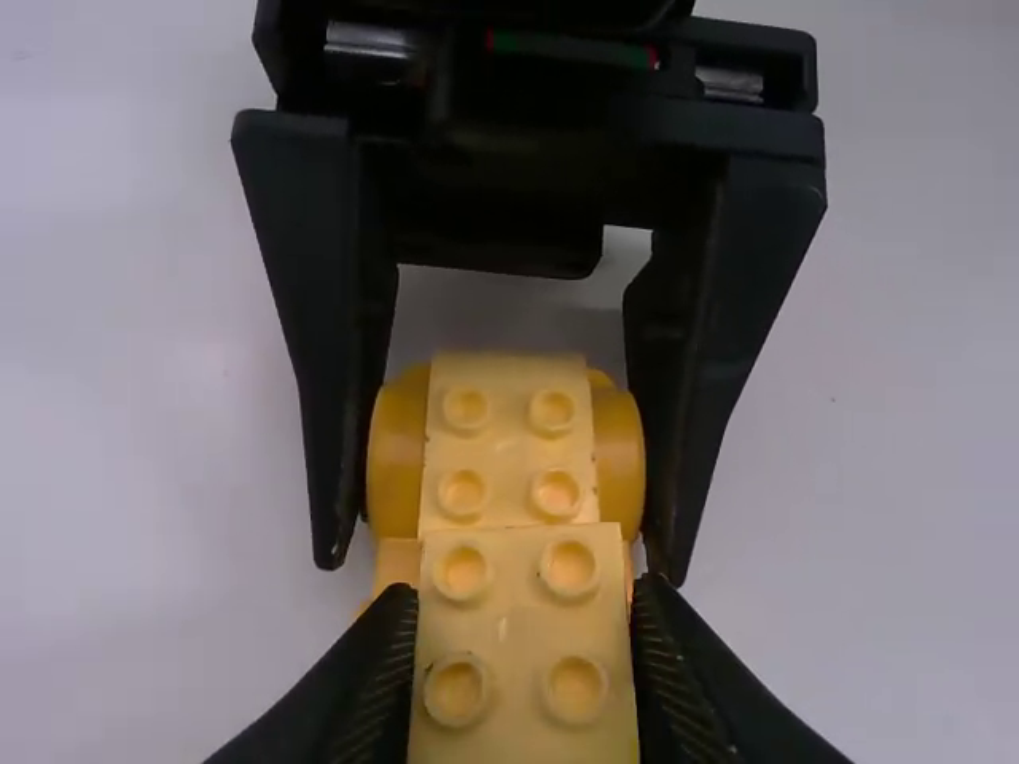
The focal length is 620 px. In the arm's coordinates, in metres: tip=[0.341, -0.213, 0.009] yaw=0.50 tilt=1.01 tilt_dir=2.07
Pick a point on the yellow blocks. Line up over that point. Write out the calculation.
Yellow blocks: pixel (518, 629)
Spot straight below the gripper: (526, 618)
Offset right in the image ≈ -0.001 m
Offset up in the image ≈ -0.002 m
Image right, in the arm's axes = (cos(yaw), sin(yaw)) = (cos(0.50), sin(0.50)) = (0.878, 0.479)
Image up, in the arm's axes = (-sin(yaw), cos(yaw)) = (-0.479, 0.878)
Move = offset right × image right + offset up × image up = -0.001 × (0.878, 0.479) + (-0.002) × (-0.479, 0.878) = (0.000, -0.002) m
Target = tip + move = (0.341, -0.213) + (0.000, -0.002) = (0.341, -0.215) m
Distance to move = √(0.000² + (-0.002)²) = 0.002 m
Lined up before the move (within 0.02 m)? 0.002 < 0.02, so yes
